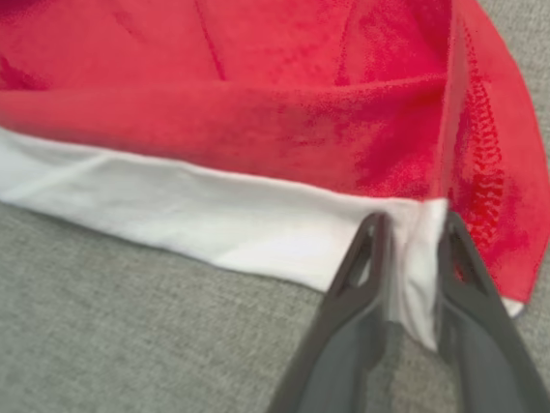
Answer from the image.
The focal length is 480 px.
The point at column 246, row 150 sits 112mm from the camera.
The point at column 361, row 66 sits 107mm from the camera.
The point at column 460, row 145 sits 97mm from the camera.
